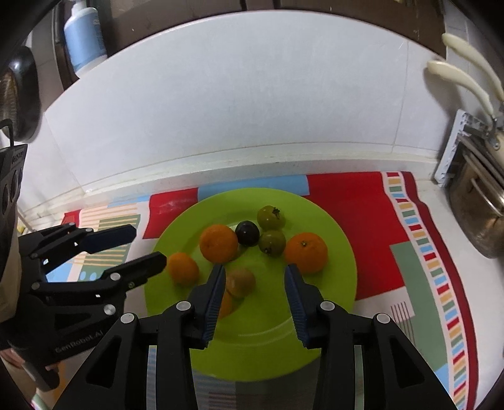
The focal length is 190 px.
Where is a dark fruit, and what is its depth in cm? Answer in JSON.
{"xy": [247, 231], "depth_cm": 20.1}
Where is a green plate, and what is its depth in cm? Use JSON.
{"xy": [254, 345], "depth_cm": 13.8}
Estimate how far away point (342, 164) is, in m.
0.253
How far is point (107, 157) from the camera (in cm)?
24.0
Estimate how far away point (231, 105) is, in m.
0.208
